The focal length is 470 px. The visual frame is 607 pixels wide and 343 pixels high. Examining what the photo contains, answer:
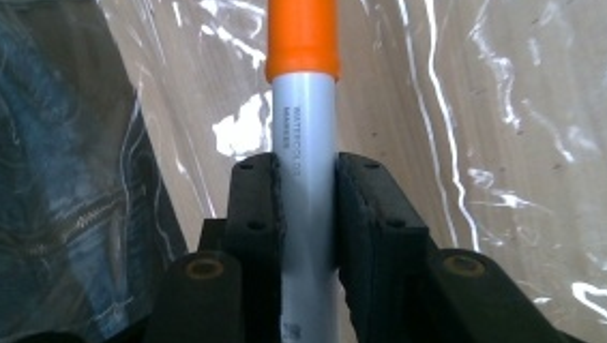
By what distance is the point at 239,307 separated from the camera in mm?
64

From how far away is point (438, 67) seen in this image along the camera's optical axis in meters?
0.185

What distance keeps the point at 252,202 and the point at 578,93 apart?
15.0 cm

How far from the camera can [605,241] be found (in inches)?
7.45

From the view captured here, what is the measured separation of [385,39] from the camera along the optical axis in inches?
7.31

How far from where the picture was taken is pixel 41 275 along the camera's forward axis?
0.232 m

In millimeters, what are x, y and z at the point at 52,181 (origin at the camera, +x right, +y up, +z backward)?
(-134, -5, -239)

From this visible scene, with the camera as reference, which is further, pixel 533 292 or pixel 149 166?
pixel 149 166

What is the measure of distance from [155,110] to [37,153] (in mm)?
88

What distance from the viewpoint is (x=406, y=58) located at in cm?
18.6

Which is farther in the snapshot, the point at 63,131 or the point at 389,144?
the point at 63,131

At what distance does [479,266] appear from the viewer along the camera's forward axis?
0.248 ft

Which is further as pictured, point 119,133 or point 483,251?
point 119,133

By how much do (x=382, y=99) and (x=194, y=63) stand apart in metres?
0.081

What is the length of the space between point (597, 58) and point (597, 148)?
0.109 feet

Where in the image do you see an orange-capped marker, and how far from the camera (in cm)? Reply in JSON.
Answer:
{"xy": [303, 95], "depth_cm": 11.4}

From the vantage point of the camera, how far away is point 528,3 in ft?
0.582

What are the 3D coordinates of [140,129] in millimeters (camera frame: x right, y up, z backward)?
(-79, 20, -219)
